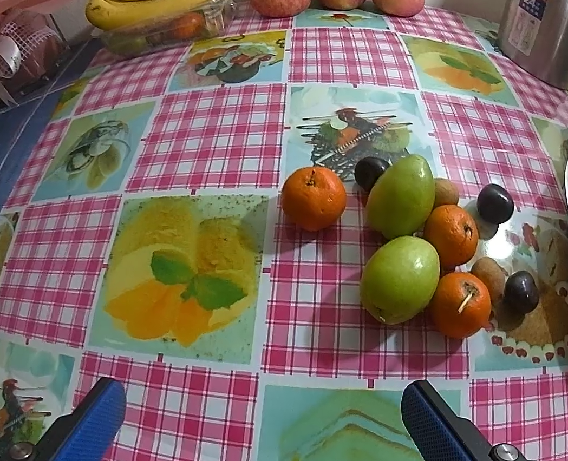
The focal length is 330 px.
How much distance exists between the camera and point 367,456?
14.2cm

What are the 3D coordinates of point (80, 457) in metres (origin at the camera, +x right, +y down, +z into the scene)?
(-0.054, 0.058, 0.060)

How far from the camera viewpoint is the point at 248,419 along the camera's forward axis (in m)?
0.158

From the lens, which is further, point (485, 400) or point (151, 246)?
point (151, 246)

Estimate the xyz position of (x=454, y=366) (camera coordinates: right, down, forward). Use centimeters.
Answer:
(10.1, 7.5, 16.5)

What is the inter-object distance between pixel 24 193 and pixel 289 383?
0.320 metres

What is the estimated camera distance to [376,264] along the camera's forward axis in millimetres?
166

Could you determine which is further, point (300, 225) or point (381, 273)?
point (300, 225)

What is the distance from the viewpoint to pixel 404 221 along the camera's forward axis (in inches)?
7.24

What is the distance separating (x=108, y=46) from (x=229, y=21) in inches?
6.38

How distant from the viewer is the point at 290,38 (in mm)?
340

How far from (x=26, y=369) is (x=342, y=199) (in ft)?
0.847

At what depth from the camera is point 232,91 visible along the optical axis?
29.7cm

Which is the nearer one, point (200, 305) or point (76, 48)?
point (200, 305)

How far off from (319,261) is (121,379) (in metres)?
0.146

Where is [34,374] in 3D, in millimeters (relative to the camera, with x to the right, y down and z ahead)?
(-183, 99, 176)

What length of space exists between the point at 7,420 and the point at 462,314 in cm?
31.9

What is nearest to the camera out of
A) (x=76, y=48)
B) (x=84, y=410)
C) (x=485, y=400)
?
(x=84, y=410)

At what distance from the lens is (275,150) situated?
25.4cm

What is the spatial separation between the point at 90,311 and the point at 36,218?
0.128m

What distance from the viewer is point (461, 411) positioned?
15.0 cm

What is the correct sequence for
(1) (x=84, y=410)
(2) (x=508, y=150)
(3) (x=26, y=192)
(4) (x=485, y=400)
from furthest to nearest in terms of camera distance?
1. (3) (x=26, y=192)
2. (2) (x=508, y=150)
3. (4) (x=485, y=400)
4. (1) (x=84, y=410)

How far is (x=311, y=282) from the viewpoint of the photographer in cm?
19.9
